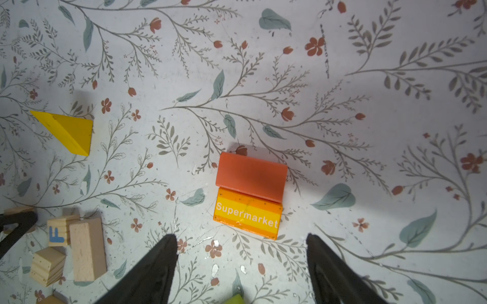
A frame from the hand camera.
[request] If columns are counted from the image's left edge, is the orange-yellow wood block seen at (58, 224)'s column number minus the Supermarket block seen at (251, 213)'s positive or negative?
[reply] negative
[request] Reading the image from its right edge, does the orange-yellow wood block seen at (58, 224) come later than the Supermarket block seen at (251, 213)?
[reply] yes
